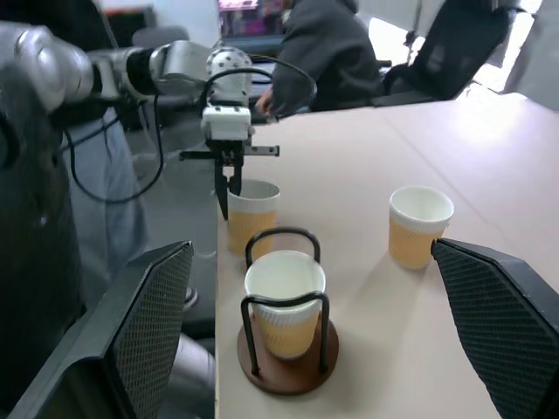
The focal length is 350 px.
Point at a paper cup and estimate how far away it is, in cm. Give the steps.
Location: (422, 211)
Endpoints: (395, 260), (430, 187)
Apparent size = sqrt((430 - 395)^2 + (260 - 187)^2) = 81 px
Physical size ≈ 10.0 cm
Depth = focal length * physical size / apparent size = 350 * 10.0 / 81 = 43.2 cm
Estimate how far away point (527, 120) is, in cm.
76.7
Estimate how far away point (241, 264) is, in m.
0.448
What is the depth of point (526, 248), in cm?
44.7
